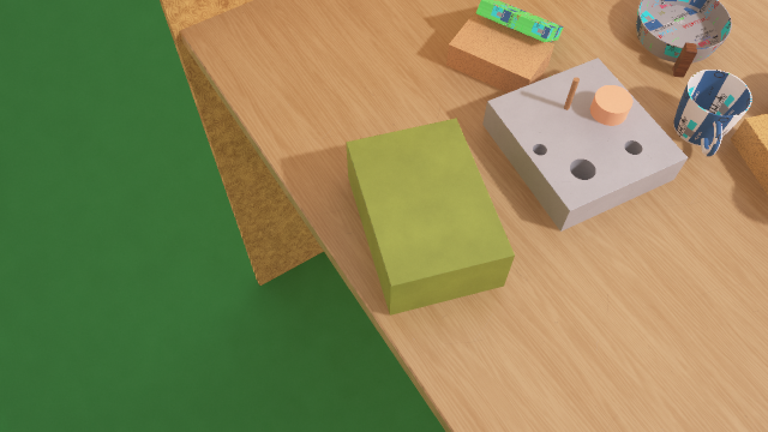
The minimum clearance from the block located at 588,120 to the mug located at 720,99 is 1.6 in.
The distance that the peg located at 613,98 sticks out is 1.0 in.
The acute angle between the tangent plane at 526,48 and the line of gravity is 90 deg.
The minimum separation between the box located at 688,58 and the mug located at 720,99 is 2.1 in.
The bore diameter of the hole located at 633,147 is 0.9 in.
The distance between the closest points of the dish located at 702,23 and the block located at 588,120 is 4.5 in.
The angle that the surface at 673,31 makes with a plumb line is 90 deg.
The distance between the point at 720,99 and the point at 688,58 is 3.1 in.
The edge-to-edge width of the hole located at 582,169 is 1.3 in.
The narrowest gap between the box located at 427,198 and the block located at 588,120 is 2.7 in.
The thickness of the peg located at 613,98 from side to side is 2.0 in.
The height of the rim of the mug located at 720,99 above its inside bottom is 2.7 in.
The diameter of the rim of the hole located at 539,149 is 0.8 in.
